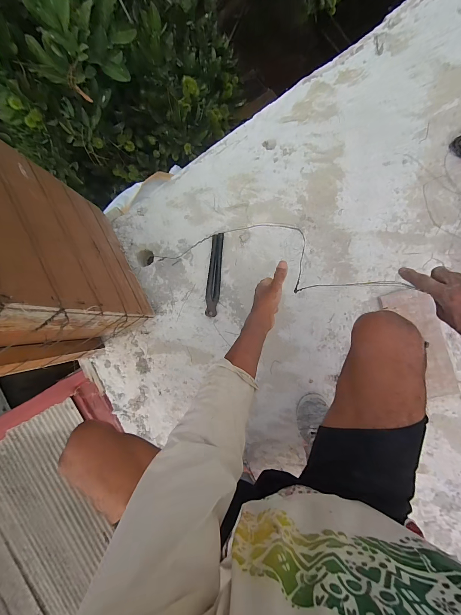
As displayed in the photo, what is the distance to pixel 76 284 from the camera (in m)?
0.499

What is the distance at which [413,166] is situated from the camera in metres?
0.750

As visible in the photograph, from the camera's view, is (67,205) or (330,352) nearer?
(67,205)

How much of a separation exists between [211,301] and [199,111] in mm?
1070

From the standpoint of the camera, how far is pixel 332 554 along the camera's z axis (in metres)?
0.266

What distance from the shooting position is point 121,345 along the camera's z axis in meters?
0.834

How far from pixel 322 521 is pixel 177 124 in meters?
1.604

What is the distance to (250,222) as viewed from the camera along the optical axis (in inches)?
31.51

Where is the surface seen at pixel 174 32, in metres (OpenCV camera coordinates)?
(-0.272, -1.325, 1.273)

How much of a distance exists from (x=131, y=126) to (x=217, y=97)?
49.9cm

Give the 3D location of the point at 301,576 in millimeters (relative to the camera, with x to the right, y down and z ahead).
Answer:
(67, 254, 249)

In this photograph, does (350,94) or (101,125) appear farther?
(101,125)

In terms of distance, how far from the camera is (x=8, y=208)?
441mm

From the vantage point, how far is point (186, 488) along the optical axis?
29.8 cm

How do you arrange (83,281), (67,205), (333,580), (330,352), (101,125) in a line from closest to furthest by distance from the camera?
(333,580), (83,281), (67,205), (330,352), (101,125)

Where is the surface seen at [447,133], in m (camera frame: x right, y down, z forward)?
(0.608, -0.487, 0.739)

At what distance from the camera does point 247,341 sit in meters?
0.470

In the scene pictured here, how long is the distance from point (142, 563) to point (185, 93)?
5.205ft

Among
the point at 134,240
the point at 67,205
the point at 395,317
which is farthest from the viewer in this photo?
the point at 134,240

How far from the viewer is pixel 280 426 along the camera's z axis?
29.84 inches

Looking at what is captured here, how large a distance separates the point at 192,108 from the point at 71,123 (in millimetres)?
544

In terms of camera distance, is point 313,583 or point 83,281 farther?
point 83,281

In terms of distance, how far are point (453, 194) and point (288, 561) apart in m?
0.913
